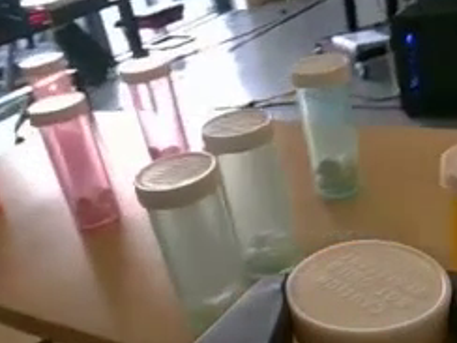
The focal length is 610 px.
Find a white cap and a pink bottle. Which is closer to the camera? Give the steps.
White cap: at (368, 289), depth ≈ 9.5 cm
Pink bottle: at (60, 115), depth ≈ 27.1 cm
Comparison: 9.5 < 27.1
Closer: white cap
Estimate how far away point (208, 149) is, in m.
0.211
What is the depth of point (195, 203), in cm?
18.3
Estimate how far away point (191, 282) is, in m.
0.202
